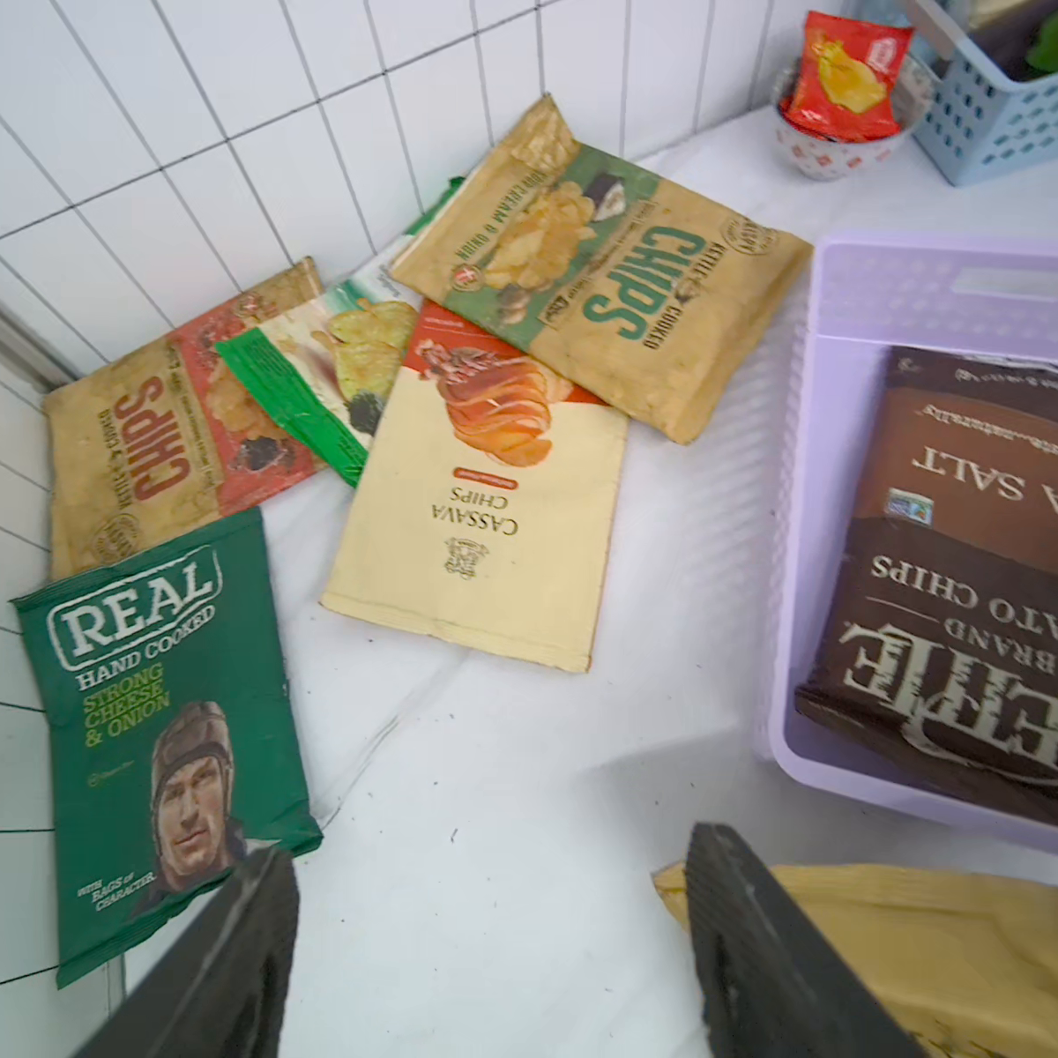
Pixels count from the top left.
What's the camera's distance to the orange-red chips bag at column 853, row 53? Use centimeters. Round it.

About 47 centimeters.

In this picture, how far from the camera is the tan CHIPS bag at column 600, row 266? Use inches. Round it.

About 19 inches.

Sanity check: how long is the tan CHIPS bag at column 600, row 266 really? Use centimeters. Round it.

About 28 centimeters.

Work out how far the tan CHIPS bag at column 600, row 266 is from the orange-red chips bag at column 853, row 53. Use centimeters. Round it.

About 25 centimeters.

